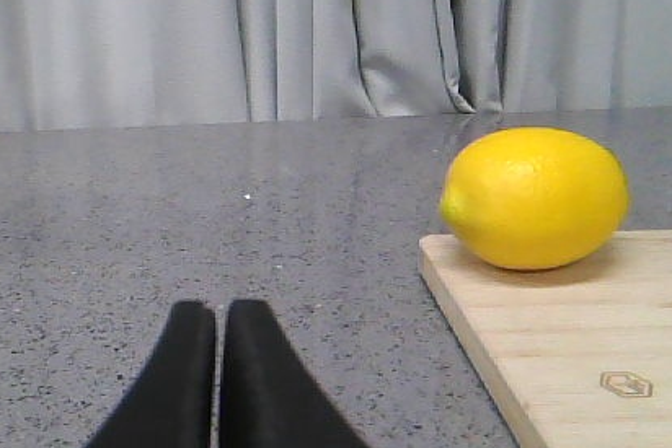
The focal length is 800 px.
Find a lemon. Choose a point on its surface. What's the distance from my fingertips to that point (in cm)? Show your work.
Where the fingertips would meet: at (218, 356), depth ~ 11.6 cm
Lemon: at (537, 194), depth ~ 34.0 cm
Ahead = object depth - fingertip depth = 34.0 - 11.6 = 22.4 cm
Right of the fingertips ~ 13.4 cm
Down from the fingertips ~ -0.5 cm
Distance = sqrt(ahead**2 + right**2 + down**2) = sqrt(22.4**2 + 13.4**2 + (-0.5)**2) = 26.1 cm
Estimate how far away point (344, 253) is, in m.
0.446
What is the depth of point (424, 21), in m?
0.706
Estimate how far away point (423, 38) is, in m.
0.711
